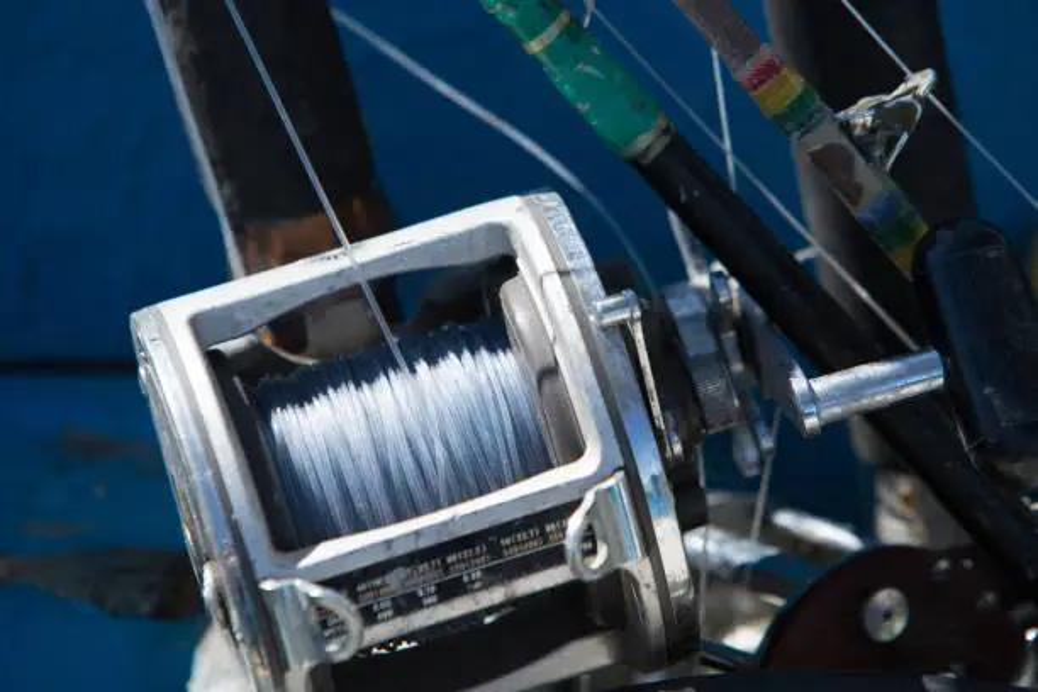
the metal bar at 876,385 grip opening = 1 centimetre.
the metal bar at 876,385 camera depth = 42 centimetres.
the metal bar at 876,385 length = 3 centimetres.
